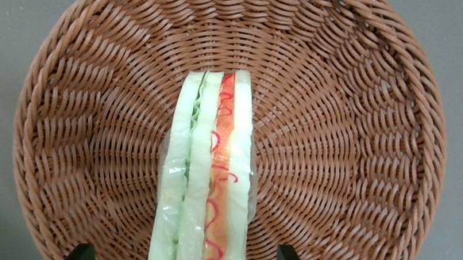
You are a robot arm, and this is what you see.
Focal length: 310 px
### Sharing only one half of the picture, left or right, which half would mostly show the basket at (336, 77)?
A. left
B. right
B

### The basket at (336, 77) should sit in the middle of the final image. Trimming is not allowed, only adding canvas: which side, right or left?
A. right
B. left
A

